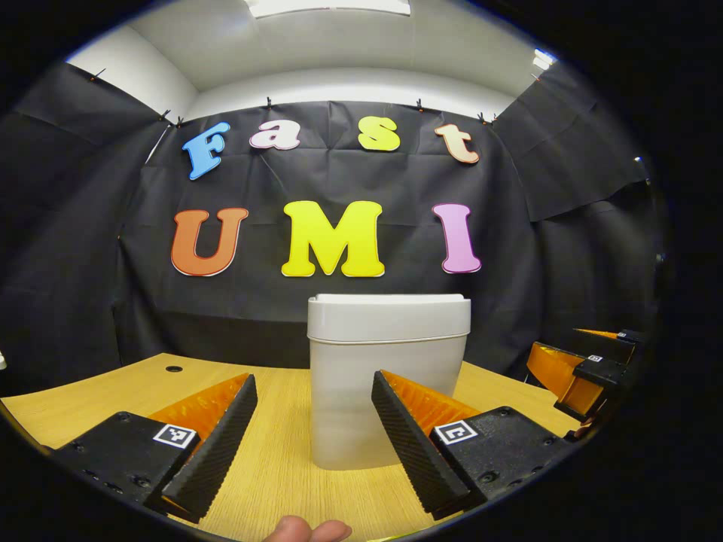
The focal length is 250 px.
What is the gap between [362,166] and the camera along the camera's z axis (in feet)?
2.901

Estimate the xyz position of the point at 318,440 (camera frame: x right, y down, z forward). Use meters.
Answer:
(-0.041, 0.247, 0.233)

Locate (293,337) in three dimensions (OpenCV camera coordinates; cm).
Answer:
(-21.8, 25.0, 73.8)

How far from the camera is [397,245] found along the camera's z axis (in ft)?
2.864

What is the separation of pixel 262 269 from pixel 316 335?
0.606 m

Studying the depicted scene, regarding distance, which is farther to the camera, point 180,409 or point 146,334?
point 146,334

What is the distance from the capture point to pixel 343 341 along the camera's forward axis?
232 mm

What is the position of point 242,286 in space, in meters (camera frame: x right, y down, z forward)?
(-0.397, 0.059, 0.739)

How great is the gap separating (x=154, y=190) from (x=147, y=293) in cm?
51.5

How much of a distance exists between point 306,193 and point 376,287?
1.525 feet

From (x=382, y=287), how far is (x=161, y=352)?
0.906m

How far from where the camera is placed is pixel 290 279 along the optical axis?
777 millimetres

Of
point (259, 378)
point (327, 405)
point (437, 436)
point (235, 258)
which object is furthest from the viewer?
point (235, 258)

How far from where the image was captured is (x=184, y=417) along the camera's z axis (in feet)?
0.217

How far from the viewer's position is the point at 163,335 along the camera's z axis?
0.642 meters

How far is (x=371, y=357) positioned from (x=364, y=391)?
49 millimetres

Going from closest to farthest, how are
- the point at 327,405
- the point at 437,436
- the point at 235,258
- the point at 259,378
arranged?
the point at 437,436, the point at 327,405, the point at 259,378, the point at 235,258

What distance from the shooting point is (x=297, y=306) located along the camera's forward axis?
759 mm

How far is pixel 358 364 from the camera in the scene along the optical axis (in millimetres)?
234

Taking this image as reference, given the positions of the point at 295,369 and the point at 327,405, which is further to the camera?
the point at 295,369

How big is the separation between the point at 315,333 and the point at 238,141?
106.5 centimetres

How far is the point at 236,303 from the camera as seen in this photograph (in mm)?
721

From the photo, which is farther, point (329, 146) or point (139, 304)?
point (329, 146)
